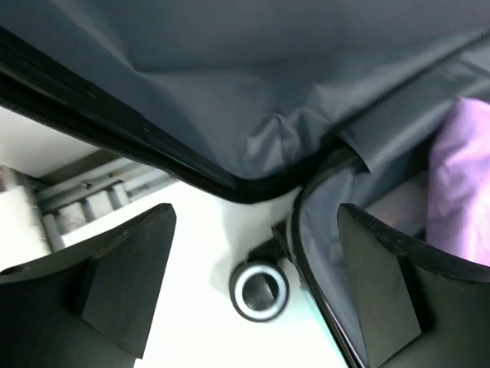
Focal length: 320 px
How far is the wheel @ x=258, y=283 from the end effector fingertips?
Around 0.166 metres
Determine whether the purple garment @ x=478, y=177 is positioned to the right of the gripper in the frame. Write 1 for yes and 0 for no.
1
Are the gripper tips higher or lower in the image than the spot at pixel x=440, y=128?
Lower
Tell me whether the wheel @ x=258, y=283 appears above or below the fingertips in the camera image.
Below
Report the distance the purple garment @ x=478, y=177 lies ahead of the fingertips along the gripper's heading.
Around 0.083 metres
